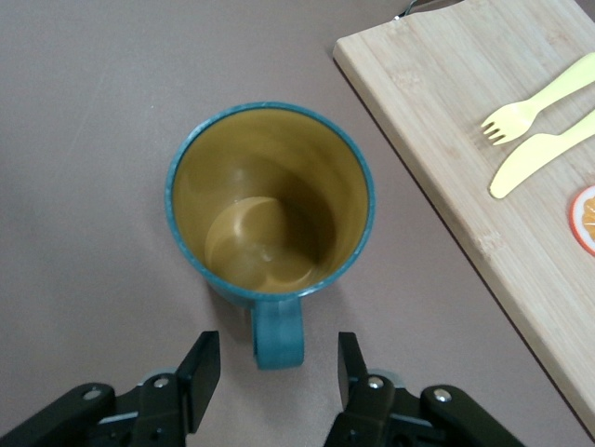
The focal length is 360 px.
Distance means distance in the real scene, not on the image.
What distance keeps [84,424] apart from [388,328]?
17.4 centimetres

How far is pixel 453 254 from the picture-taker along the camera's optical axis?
0.819ft

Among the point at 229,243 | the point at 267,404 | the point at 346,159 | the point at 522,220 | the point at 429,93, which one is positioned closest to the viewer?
the point at 346,159

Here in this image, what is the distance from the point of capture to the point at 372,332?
225mm

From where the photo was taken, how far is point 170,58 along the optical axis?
10.58 inches

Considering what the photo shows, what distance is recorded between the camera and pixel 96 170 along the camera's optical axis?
0.765ft

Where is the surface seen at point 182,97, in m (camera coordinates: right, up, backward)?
(-0.085, 0.094, -0.259)

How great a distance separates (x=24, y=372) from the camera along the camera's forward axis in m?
0.192

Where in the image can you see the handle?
[278, 331]

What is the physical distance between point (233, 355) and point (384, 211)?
137 millimetres

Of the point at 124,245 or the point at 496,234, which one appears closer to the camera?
the point at 124,245

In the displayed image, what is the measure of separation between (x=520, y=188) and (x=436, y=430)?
0.214 m

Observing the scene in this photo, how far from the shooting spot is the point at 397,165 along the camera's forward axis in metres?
0.266

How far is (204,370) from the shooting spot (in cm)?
13.7

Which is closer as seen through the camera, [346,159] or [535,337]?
[346,159]

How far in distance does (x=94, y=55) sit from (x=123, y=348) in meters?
0.209

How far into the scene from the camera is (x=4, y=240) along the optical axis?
212 millimetres

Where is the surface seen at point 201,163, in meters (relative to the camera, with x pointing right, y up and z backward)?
(-0.045, 0.029, -0.162)
